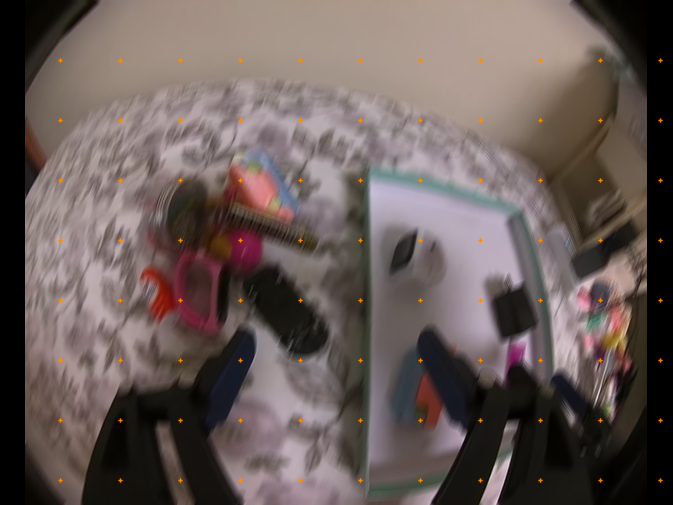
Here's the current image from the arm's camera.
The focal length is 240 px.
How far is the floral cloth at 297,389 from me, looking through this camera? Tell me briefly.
Roughly 16.9cm from the viewpoint.
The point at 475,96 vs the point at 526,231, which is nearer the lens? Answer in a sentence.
The point at 526,231 sits closer.
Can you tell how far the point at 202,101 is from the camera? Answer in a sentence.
It's 29.5cm away.
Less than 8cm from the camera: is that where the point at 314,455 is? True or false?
False
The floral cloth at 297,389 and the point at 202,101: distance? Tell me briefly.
45.5cm or so.
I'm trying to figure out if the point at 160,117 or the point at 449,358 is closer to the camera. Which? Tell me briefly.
The point at 449,358, it seems.
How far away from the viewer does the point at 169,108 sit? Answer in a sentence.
The depth is 28.4cm.
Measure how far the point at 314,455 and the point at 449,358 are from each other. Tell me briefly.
Just about 14.4cm.
